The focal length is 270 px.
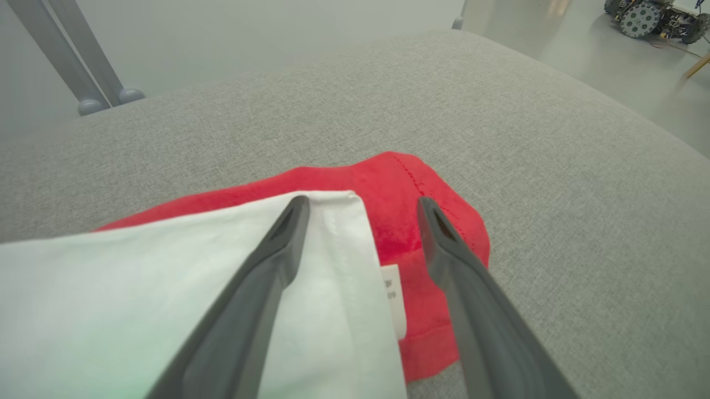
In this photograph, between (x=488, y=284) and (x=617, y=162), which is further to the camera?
(x=617, y=162)

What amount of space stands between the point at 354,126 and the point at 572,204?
0.19m

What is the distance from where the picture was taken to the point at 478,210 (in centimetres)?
19.4

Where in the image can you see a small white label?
[392, 299]

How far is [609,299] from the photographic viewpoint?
16.6cm

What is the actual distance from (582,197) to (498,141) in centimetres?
8.2

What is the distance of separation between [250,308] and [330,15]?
2.359 ft

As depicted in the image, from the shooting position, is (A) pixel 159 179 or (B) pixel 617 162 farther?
(B) pixel 617 162

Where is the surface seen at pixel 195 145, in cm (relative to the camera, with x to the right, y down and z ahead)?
(-12.4, -3.6, 21.2)

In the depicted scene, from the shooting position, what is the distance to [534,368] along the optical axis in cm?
5.1

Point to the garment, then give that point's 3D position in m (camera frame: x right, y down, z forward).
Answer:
(400, 183), at (0.025, -0.004, 0.143)

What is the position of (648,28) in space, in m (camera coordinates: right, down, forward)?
(1.756, -0.969, 1.480)

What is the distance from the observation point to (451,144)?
0.781 feet

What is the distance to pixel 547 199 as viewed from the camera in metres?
0.21

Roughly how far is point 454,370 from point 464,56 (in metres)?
0.39

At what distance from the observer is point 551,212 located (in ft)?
0.66

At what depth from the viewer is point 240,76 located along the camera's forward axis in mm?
308

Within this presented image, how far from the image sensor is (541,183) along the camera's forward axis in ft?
0.72

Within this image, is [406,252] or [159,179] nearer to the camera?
[406,252]
